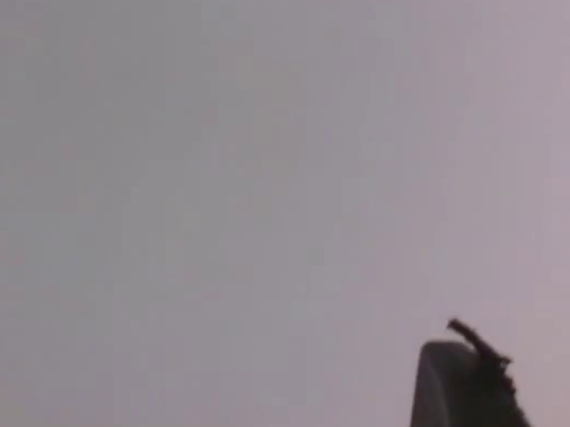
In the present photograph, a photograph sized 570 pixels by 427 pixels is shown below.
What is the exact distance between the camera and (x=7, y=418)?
16.15 inches

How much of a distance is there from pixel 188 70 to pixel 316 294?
0.112m

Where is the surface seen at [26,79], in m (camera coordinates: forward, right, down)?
(0.396, -0.105, -0.055)

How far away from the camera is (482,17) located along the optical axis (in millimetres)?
439

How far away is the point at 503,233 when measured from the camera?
453mm

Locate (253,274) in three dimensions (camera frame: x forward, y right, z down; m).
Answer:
(0.428, -0.014, 0.026)

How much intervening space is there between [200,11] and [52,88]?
70 millimetres

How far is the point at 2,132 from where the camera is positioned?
396 millimetres

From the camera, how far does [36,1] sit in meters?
0.393

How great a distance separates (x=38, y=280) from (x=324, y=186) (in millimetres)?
128

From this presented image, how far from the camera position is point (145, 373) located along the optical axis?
422mm

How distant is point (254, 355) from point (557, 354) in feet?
0.452

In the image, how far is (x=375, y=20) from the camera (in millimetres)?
428

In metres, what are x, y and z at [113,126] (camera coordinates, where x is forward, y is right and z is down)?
(0.407, -0.071, -0.036)

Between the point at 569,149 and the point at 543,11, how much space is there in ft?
0.204

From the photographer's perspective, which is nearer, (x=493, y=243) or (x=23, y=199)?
(x=23, y=199)

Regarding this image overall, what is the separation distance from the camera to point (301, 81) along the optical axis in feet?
1.389

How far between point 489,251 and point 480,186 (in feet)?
0.097

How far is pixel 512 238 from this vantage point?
45.4cm
